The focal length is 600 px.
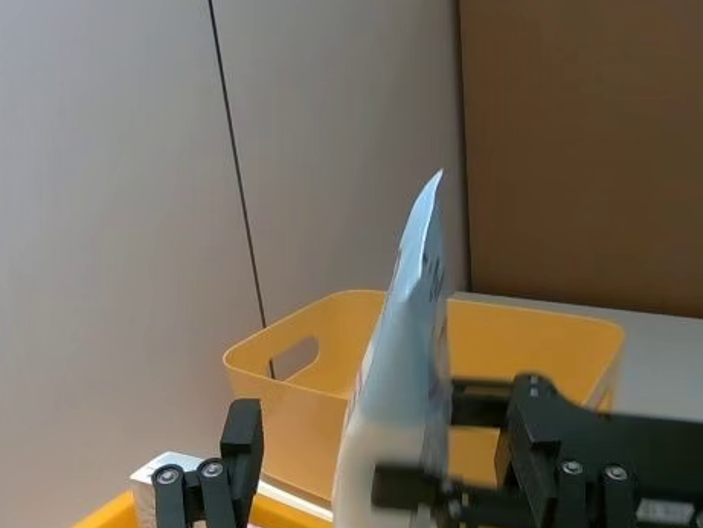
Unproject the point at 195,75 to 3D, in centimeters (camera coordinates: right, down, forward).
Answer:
(-13.0, -15.8, 51.8)

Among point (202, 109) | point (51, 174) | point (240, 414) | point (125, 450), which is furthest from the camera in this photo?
point (202, 109)

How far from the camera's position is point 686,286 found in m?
0.79

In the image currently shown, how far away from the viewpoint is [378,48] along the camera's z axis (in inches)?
28.83

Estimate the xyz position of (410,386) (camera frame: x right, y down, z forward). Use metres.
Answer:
(0.020, 0.041, 0.198)

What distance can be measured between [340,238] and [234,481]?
1.814 ft

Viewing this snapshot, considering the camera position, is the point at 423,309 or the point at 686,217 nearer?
the point at 423,309

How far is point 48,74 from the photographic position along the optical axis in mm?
416

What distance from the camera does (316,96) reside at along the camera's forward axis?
64.5 cm

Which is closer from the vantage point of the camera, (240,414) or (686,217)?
(240,414)

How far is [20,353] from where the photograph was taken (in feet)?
1.35

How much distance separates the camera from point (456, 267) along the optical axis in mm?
954

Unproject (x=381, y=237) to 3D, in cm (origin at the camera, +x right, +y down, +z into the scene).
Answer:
(4.0, -3.3, 77.7)

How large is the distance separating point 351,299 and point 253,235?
5.11 inches

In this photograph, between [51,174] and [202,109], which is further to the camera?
[202,109]

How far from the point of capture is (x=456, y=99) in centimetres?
90.9

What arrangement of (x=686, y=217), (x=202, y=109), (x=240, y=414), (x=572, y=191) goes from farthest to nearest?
(x=572, y=191) → (x=686, y=217) → (x=202, y=109) → (x=240, y=414)

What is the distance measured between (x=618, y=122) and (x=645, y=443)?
0.64 meters

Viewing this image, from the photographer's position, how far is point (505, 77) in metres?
0.84

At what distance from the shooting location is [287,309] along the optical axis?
0.64 m

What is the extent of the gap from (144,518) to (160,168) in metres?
0.27

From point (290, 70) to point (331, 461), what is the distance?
1.248 feet
